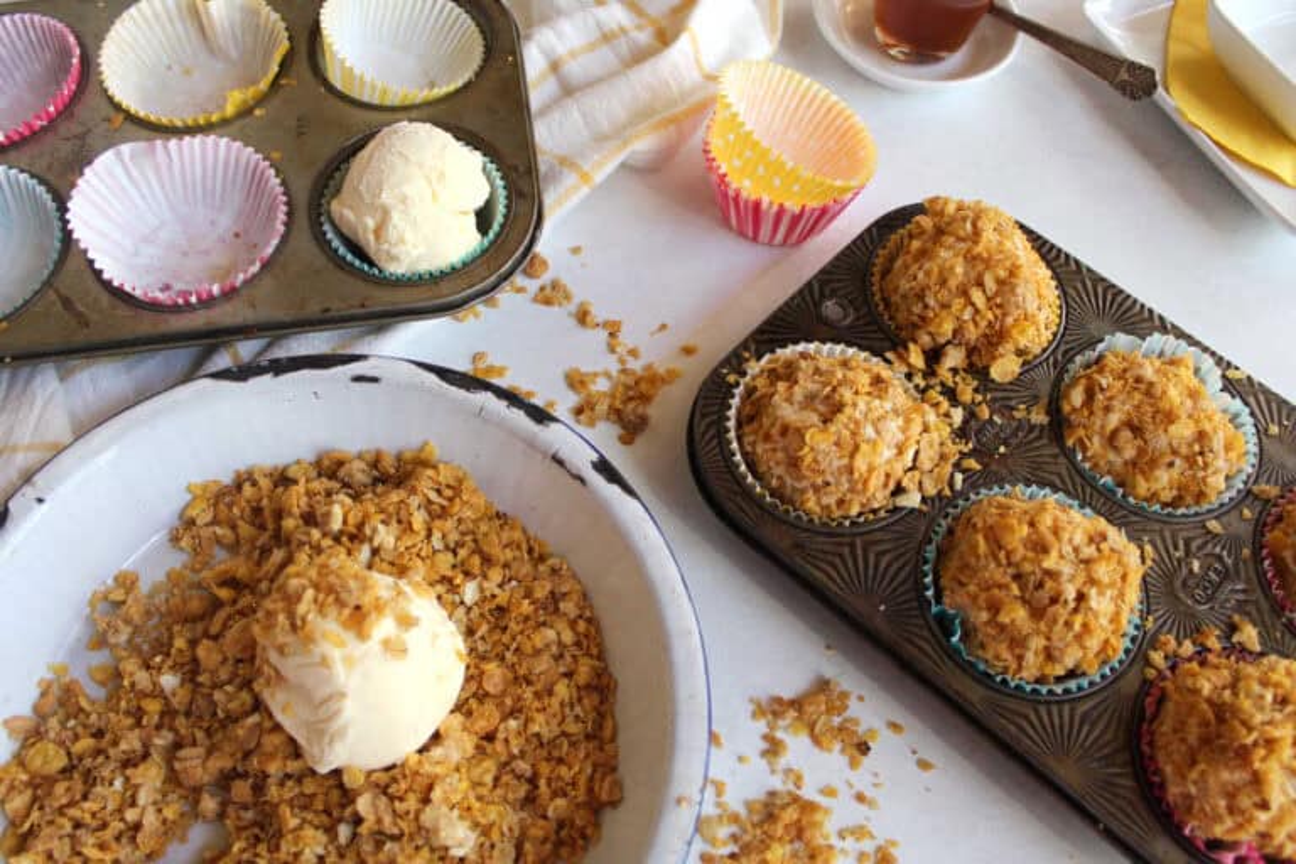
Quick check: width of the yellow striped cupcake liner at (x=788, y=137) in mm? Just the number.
63
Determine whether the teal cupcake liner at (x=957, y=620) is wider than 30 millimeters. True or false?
True.
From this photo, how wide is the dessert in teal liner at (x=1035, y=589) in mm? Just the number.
69
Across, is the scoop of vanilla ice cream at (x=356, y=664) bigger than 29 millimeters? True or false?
True.
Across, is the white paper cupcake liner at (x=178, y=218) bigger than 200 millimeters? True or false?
False.
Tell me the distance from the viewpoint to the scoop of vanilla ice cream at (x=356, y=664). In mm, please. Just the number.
380
